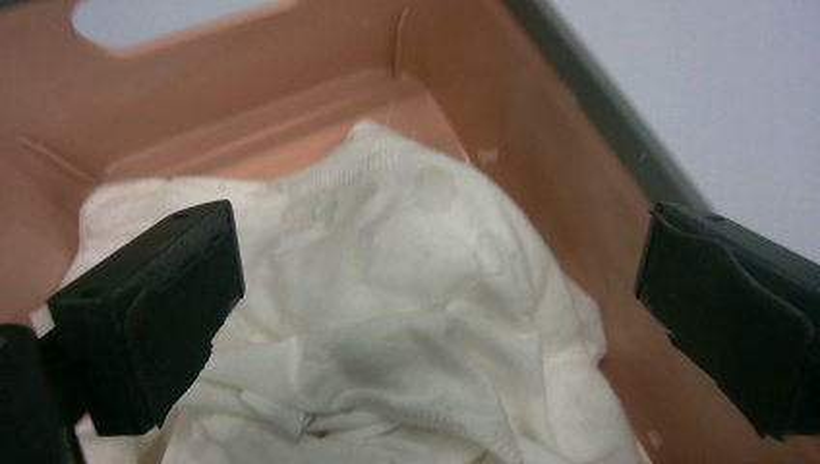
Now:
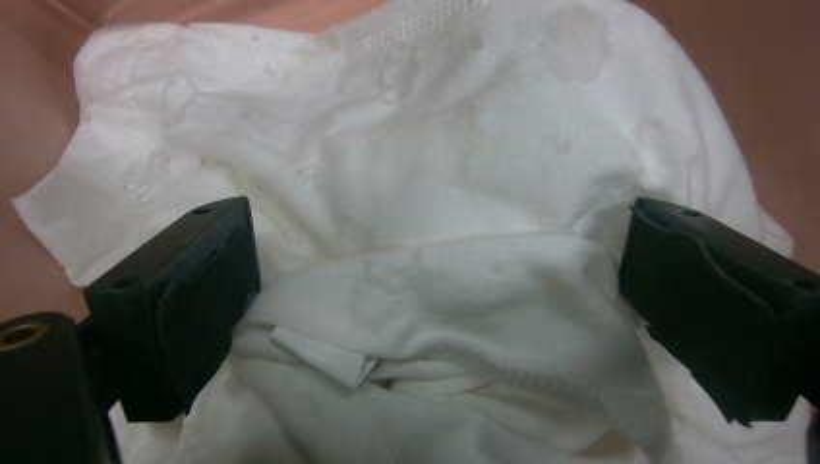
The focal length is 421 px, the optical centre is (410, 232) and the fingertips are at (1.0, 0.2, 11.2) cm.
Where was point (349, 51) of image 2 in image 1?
[290, 194]
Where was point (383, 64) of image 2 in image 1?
[314, 203]
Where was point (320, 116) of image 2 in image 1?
[269, 240]
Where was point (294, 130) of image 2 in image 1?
[248, 253]
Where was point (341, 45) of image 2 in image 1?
[285, 190]
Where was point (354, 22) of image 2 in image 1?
[294, 175]
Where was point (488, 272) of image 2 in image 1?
[384, 341]
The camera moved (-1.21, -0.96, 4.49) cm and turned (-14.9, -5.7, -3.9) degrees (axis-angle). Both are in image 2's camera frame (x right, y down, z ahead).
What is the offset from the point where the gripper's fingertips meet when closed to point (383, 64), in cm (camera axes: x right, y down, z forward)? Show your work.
Same point in image 1: (314, 203)
Lens distortion: small
With the camera's turn undone = (314, 203) rotated by (14.9, 5.7, 3.9) degrees = (359, 84)
Disparity in x = 359 - 383 = -24 px
Pixels from centre = 359 - 410 = -51 px
Depth = (focal length * move right - pixels from centre * move ahead) / disparity = (421 * (-1.21) - (-51) * 4.49) / (-24) = (-509.41 - (-228.99)) / (-24) = -280.42 / (-24) = 11.7 cm
Right of the camera = (x - centre x) * depth / focal length = (383 - 410) * 11.7 / 421 = -0.8 cm
Down from the camera = (y - centre y) * depth / focal length = (64 - 232) * 11.7 / 421 = -4.7 cm
Offset = (right, down, depth) - fingertips = (-0.8, -4.7, 11.7) - (1.0, 0.2, 11.2) = (-1.8, -4.9, 0.5) cm
Is that point where the fingertips would close? no
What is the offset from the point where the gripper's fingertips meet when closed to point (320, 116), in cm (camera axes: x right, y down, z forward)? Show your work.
Same point in image 1: (269, 240)
Lens distortion: small
With the camera's turn undone = (269, 240) rotated by (14.9, 5.7, 3.9) degrees = (314, 121)
Disparity in x = 314 - 320 = -6 px, too small to triangulate
Depth by eye ~ 11.0 cm
Right of the camera = (x - centre x) * depth / focal length = (320 - 410) * 11.0 / 421 = -2.4 cm
Down from the camera = (y - centre y) * depth / focal length = (116 - 232) * 11.0 / 421 = -3.0 cm
Offset = (right, down, depth) - fingertips = (-2.4, -3.0, 11.0) - (1.0, 0.2, 11.2) = (-3.4, -3.2, -0.2) cm
Is that point where the fingertips would close? no
